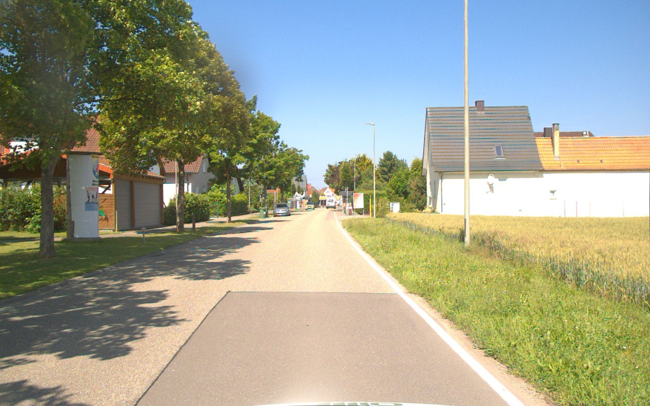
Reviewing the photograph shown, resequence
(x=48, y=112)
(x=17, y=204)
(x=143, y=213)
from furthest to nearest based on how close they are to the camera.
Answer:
(x=143, y=213)
(x=17, y=204)
(x=48, y=112)

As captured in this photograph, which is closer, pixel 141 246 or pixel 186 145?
pixel 141 246

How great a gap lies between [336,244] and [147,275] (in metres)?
9.10

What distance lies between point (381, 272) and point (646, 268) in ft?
17.3

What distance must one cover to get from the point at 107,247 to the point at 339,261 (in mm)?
9289

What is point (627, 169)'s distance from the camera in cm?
4742

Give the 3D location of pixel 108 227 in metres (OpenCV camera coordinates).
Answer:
(-11.69, 1.38, 28.79)

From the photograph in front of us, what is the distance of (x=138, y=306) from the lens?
8.13 metres

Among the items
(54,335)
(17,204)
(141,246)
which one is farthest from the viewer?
(17,204)

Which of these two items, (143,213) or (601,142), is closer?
(143,213)

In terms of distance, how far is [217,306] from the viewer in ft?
26.4

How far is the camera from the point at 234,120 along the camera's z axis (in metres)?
26.3

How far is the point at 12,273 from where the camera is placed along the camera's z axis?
1221 centimetres

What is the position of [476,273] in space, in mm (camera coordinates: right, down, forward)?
(2731, 1307, 10194)

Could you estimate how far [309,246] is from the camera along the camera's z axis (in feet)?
60.9

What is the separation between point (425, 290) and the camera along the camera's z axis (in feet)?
29.9

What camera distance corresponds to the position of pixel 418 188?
193 feet

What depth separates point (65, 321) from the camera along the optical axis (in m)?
7.22

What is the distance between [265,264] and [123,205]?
19.9 metres

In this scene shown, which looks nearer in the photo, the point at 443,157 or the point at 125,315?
the point at 125,315

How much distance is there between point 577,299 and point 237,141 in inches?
848

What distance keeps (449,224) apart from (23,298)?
16.2 m

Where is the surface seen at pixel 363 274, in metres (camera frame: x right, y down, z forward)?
(0.69, 1.51, 11.53)
